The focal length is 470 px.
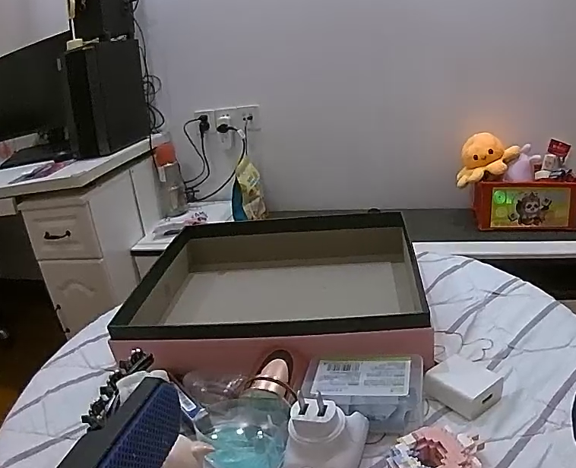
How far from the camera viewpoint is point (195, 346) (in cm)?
38.0

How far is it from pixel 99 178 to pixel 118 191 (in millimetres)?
88

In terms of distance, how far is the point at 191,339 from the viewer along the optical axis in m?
0.380

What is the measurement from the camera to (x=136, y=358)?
35.5cm

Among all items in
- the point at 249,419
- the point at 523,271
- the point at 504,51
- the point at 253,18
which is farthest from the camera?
the point at 253,18

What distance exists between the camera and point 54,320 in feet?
6.490

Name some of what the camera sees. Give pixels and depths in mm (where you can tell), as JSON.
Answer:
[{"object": "pig doll", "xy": [181, 462], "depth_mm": 271}, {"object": "white charger", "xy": [467, 382], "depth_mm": 319}, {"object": "orange toy box", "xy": [529, 201], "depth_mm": 1274}, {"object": "clear plastic case", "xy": [362, 382]}, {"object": "pink brick ring", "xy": [432, 462]}]

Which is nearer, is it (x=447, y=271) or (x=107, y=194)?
(x=447, y=271)

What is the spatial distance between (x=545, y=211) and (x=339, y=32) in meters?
0.877

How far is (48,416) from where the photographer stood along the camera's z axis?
0.363 meters

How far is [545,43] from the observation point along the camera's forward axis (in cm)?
126.9

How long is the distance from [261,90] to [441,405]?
141.3 cm

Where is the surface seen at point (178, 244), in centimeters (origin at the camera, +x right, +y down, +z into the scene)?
(-13.7, 1.2, 57.7)

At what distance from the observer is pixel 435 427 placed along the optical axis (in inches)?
11.02

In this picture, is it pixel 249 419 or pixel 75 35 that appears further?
pixel 75 35

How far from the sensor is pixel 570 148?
4.492 feet

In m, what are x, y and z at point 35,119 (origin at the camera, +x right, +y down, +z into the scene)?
(-1.039, -0.457, 1.662)

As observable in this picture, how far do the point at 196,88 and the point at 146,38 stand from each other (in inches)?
11.51
